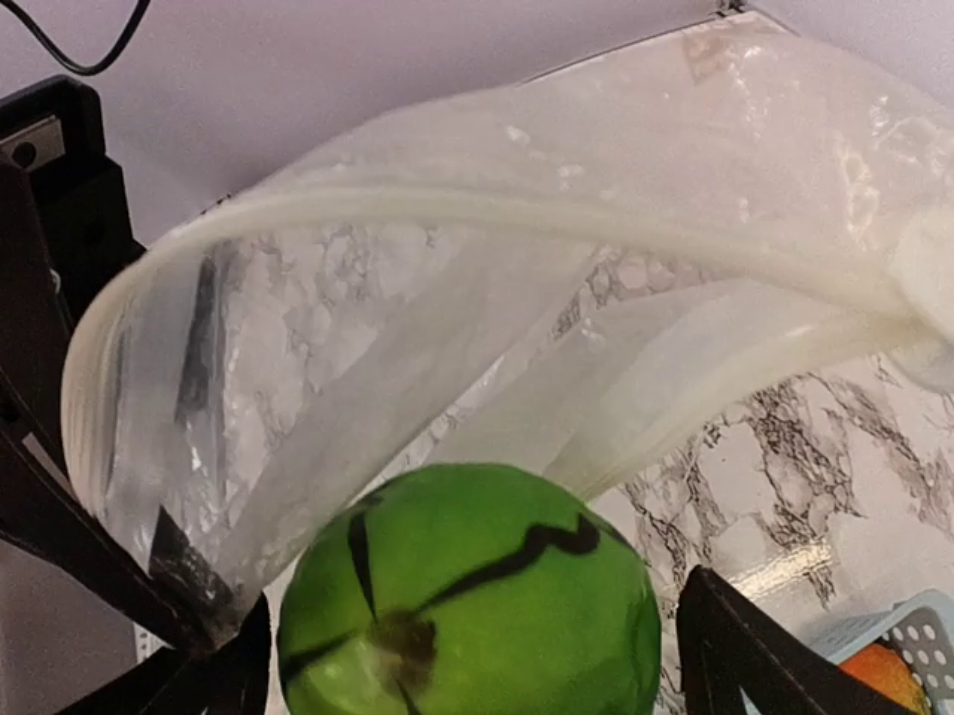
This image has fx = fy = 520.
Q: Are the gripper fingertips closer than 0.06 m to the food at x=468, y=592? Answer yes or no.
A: yes
